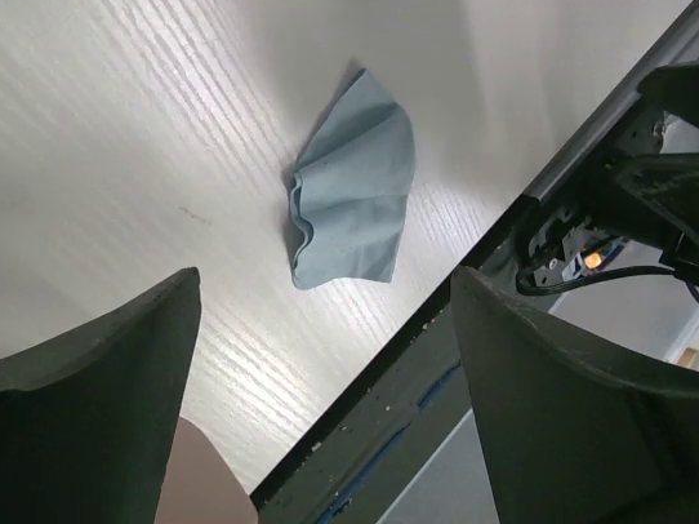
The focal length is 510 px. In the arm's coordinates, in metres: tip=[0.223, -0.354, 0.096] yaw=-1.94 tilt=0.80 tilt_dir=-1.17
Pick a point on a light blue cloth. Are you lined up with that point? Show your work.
Light blue cloth: at (355, 168)
Going straight down, the gripper lands at: (206, 203)
Gap right in the image ≈ 0.075 m
Gap up in the image ≈ 0.005 m
Image right, in the arm's axes = (cos(yaw), sin(yaw)) = (cos(-1.94), sin(-1.94)) = (-0.361, -0.933)
Image up, in the arm's axes = (-sin(yaw), cos(yaw)) = (0.933, -0.361)
Move = gap right × image right + gap up × image up = 0.075 × (-0.361, -0.933) + 0.005 × (0.933, -0.361) = (-0.022, -0.072) m
New position = tip + move = (0.223, -0.354) + (-0.022, -0.072) = (0.201, -0.426) m
Distance to move = √((-0.022)² + (-0.072)²) = 0.075 m
Lined up (within 0.02 m)? 0.075 ≥ 0.02, so no
